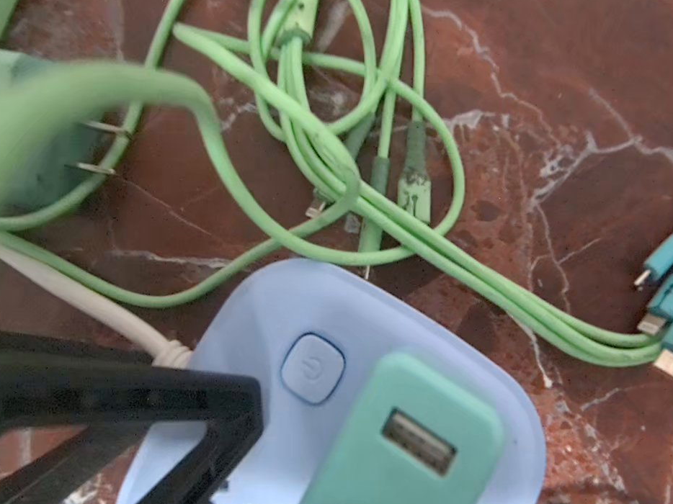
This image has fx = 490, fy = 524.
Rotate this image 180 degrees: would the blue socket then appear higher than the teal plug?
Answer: no
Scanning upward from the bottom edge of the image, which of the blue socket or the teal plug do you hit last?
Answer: the blue socket
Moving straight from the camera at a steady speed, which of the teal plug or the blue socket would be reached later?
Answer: the blue socket
